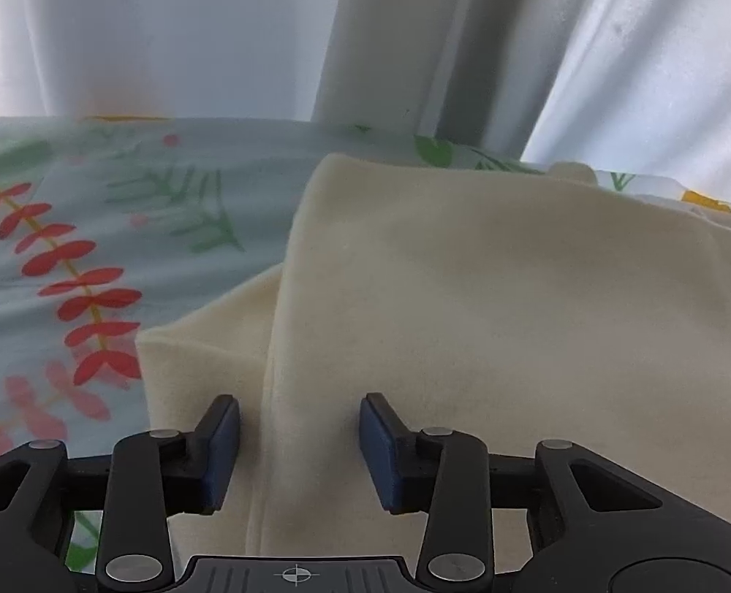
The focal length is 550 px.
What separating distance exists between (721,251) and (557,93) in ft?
0.463

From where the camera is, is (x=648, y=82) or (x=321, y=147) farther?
(x=648, y=82)

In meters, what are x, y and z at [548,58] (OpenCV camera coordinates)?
(0.115, -0.142, 0.299)

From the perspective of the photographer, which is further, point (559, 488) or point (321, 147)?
point (321, 147)

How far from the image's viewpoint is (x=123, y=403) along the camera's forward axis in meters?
0.176

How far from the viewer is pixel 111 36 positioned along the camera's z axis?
0.255 meters

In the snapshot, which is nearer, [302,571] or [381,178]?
[302,571]

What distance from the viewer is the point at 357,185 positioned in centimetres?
22.4

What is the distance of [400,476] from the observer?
99 millimetres

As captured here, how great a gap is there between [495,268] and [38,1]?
274 mm

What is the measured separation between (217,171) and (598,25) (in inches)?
9.44

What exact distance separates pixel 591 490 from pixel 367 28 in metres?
0.247

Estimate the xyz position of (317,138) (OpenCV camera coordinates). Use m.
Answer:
(-0.025, -0.087, 0.292)

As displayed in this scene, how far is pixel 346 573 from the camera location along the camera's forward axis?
62mm

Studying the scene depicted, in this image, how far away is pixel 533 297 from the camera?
20.8cm

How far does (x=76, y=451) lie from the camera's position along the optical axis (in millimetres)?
161

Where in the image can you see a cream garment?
[512, 322]

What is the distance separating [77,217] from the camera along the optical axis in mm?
221
